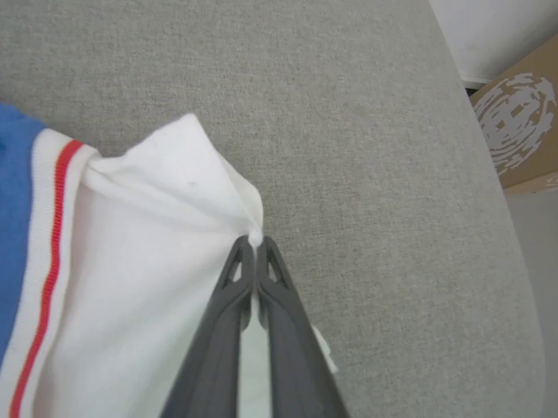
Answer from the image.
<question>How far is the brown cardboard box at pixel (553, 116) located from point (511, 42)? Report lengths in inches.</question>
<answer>7.0 inches</answer>
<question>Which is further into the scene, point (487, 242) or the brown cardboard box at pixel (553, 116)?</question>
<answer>The brown cardboard box at pixel (553, 116)</answer>
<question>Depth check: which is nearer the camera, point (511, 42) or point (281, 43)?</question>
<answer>Point (281, 43)</answer>
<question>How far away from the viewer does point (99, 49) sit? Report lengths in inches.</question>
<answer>6.5 inches</answer>
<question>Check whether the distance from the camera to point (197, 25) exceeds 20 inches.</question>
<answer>No</answer>
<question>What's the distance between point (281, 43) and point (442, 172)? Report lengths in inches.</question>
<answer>5.8 inches</answer>
